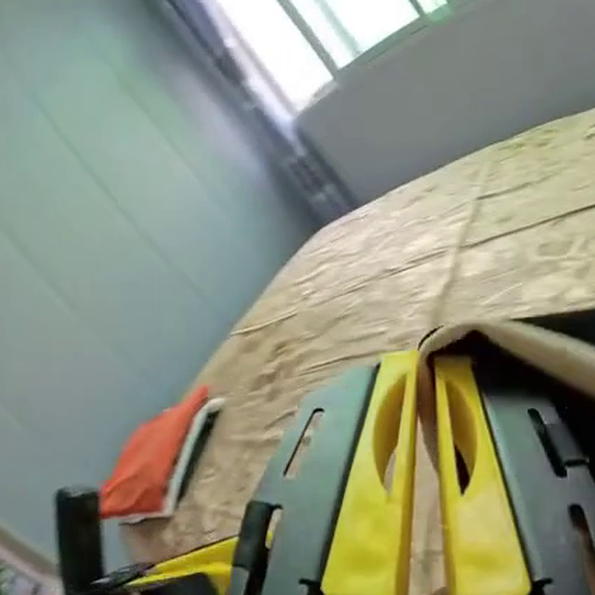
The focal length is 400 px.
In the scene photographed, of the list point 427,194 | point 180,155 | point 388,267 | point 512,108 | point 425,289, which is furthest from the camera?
point 180,155

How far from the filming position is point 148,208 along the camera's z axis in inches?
118.78

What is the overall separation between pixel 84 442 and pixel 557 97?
379.6 cm

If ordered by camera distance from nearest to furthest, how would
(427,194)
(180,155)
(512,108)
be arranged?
(427,194), (512,108), (180,155)

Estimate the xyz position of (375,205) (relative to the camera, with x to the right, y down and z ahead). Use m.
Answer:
(0.448, -0.566, 2.396)

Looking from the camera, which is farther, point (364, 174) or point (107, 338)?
point (364, 174)

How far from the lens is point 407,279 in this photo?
125.3cm

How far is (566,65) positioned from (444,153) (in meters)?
1.107

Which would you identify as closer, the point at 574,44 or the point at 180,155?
the point at 574,44

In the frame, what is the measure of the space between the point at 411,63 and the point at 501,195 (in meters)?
1.888

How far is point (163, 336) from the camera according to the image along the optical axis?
2884mm

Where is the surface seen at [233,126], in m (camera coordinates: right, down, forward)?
(-0.651, -1.544, 3.616)

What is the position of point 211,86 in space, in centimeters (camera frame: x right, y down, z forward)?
(-90.1, -193.2, 355.3)

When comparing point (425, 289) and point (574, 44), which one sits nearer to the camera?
point (425, 289)

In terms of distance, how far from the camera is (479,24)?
2.222m

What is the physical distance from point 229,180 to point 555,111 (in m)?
2.595

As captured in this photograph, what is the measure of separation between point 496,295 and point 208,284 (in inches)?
103.14

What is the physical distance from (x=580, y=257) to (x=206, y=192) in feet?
10.000

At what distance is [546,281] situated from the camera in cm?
76.3

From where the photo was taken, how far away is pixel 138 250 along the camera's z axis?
291.5 centimetres

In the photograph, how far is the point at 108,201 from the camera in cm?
284.8

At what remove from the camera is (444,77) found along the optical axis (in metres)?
2.538

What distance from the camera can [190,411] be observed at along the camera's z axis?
4.978 feet
